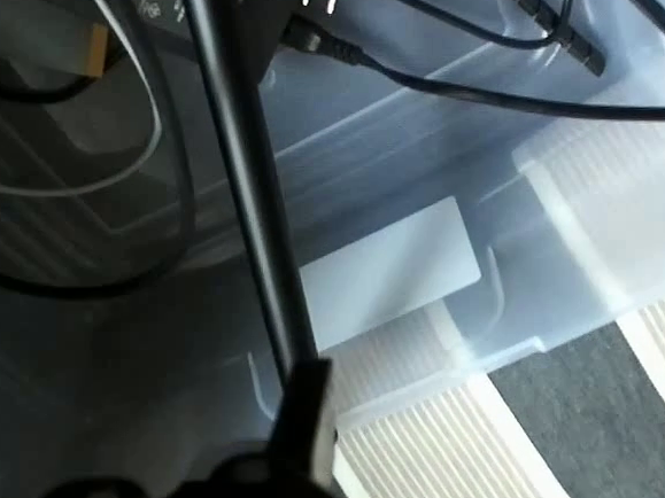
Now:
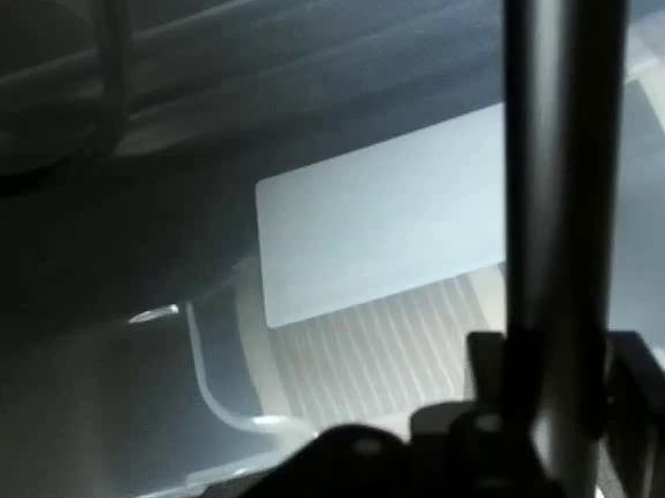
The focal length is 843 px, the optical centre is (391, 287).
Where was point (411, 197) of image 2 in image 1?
[384, 266]
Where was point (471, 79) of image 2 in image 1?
[425, 187]
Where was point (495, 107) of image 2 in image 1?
[433, 204]
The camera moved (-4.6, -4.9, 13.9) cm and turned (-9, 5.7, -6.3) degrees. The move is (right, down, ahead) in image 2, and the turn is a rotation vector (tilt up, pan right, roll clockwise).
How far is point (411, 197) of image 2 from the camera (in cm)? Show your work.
In image 1: (384, 266)
Lens distortion: small
Without the rotation = (384, 266) rotated by (9, -5.7, 6.3) degrees = (309, 126)
Parallax in x = 309 - 411 = -102 px
Pixels from centre = 309 - 391 = -82 px
Depth = (focal length * move right - pixels from centre * move ahead) / parallax = (843 * (-4.6) - (-82) * 13.9) / (-102) = (-3877.8 - (-1139.8)) / (-102) = -2738 / (-102) = 26.8 cm
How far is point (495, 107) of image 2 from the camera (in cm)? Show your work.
In image 1: (433, 204)
Lens distortion: small
Without the rotation = (433, 204) rotated by (9, -5.7, 6.3) degrees = (366, 68)
Parallax in x = 366 - 495 = -129 px
Pixels from centre = 366 - 391 = -25 px
Depth = (focal length * move right - pixels from centre * move ahead) / parallax = (843 * (-4.6) - (-25) * 13.9) / (-129) = (-3877.8 - (-347.5)) / (-129) = -3530.3 / (-129) = 27.4 cm
